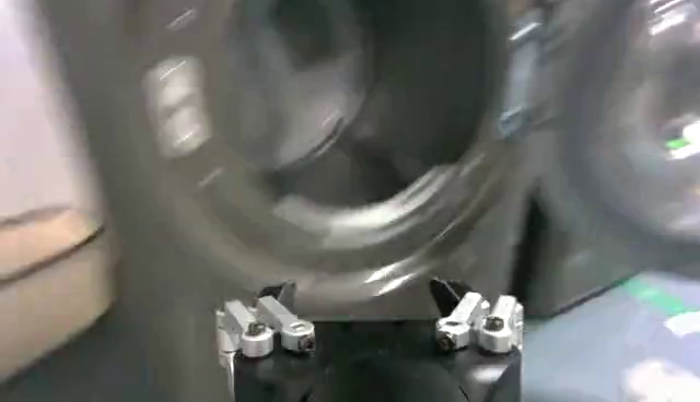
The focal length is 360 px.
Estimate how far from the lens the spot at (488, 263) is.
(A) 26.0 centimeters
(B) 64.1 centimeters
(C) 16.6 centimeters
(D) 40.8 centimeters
B
